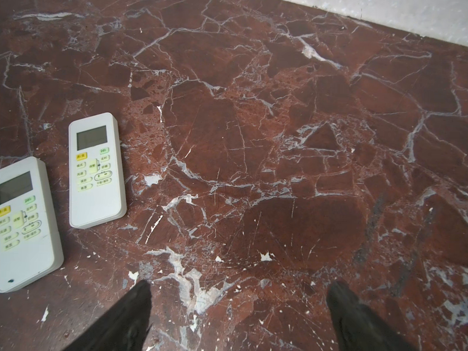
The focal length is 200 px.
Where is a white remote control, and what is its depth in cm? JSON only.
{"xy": [25, 234], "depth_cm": 20.7}
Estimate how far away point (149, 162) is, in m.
0.25
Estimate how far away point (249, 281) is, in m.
0.20
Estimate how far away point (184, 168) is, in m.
0.25
